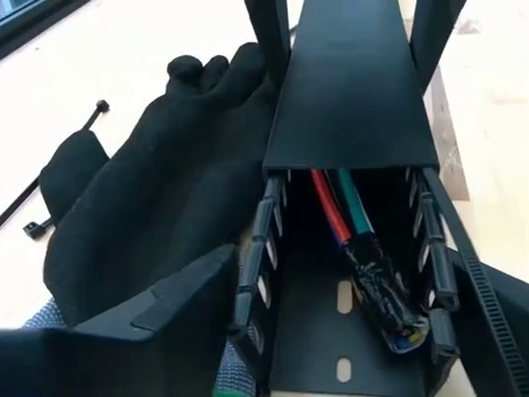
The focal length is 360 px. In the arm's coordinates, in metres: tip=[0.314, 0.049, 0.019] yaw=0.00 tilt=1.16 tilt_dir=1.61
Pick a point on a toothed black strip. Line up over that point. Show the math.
Toothed black strip: at (494, 309)
Where the gripper would land: (343, 300)
Gap right in the picture ≈ 0.032 m
Gap up in the picture ≈ -0.026 m
Picture right, in the arm's axes = (cos(yaw), sin(yaw)) = (cos(0.00), sin(0.00)) = (1.000, 0.000)
Picture up, in the arm's axes = (-sin(yaw), cos(yaw)) = (0.000, 1.000)
Move = gap right * picture right + gap up * picture up = 0.032 * (1.000, 0.000) + (-0.026) * (0.000, 1.000) = (0.032, -0.026) m
New position = tip + move = (0.314, 0.049) + (0.032, -0.026) = (0.346, 0.023) m
Distance to move = sqrt(0.032^2 + (-0.026)^2) = 0.041 m
Lined up already (within 0.02 m)? 0.041 >= 0.02, so no
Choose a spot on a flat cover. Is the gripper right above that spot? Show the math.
Flat cover: at (345, 89)
Where the gripper would land: (343, 300)
Gap right in the picture ≈ 0.006 m
Gap up in the picture ≈ 0.059 m
Picture right, in the arm's axes = (cos(yaw), sin(yaw)) = (cos(0.00), sin(0.00)) = (1.000, 0.000)
Picture up, in the arm's axes = (-sin(yaw), cos(yaw)) = (0.000, 1.000)
Move = gap right * picture right + gap up * picture up = 0.006 * (1.000, 0.000) + 0.059 * (0.000, 1.000) = (0.006, 0.059) m
New position = tip + move = (0.314, 0.049) + (0.006, 0.059) = (0.320, 0.108) m
Distance to move = sqrt(0.006^2 + 0.059^2) = 0.059 m
Lined up (within 0.02 m)? 0.059 >= 0.02, so no
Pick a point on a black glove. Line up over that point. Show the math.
Black glove: at (141, 221)
Where the gripper would land: (343, 300)
Gap right in the picture ≈ -0.077 m
Gap up in the picture ≈ 0.030 m
Picture right, in the arm's axes = (cos(yaw), sin(yaw)) = (cos(0.00), sin(0.00)) = (1.000, 0.000)
Picture up, in the arm's axes = (-sin(yaw), cos(yaw)) = (0.000, 1.000)
Move = gap right * picture right + gap up * picture up = -0.077 * (1.000, 0.000) + 0.030 * (0.000, 1.000) = (-0.077, 0.030) m
New position = tip + move = (0.314, 0.049) + (-0.077, 0.030) = (0.237, 0.079) m
Distance to move = sqrt((-0.077)^2 + 0.030^2) = 0.083 m
Lined up already (within 0.02 m)? 0.083 >= 0.02, so no
